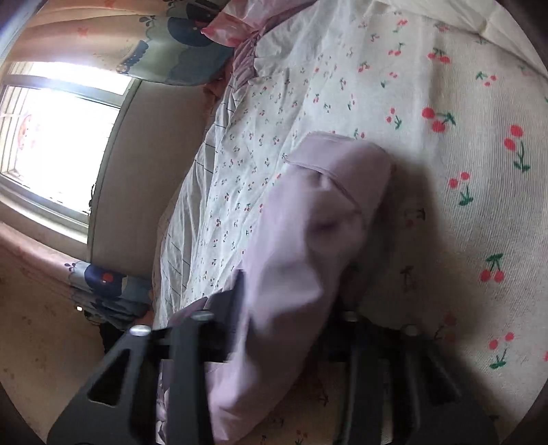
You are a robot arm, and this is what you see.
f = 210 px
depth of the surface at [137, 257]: 83 centimetres
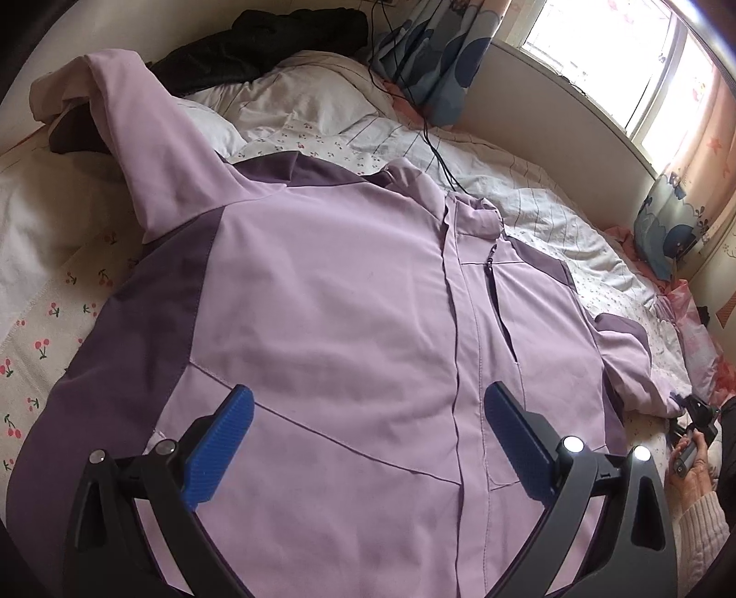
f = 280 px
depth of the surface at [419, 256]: 28 centimetres
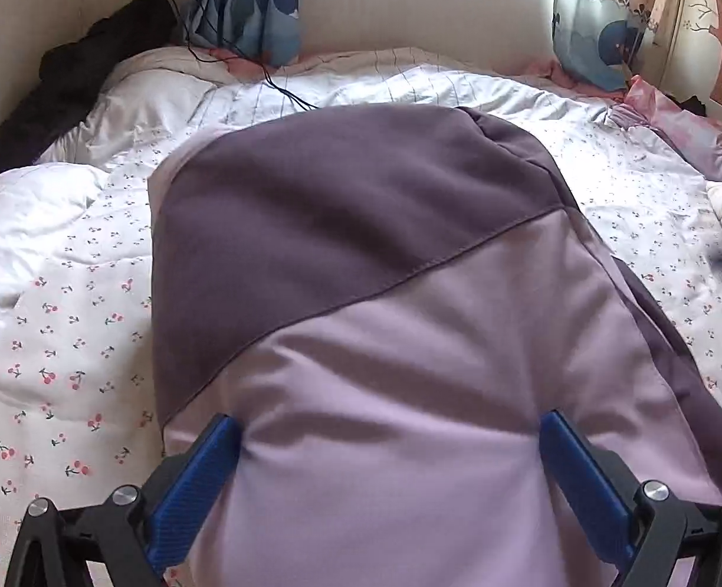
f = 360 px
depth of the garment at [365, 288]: 13 centimetres
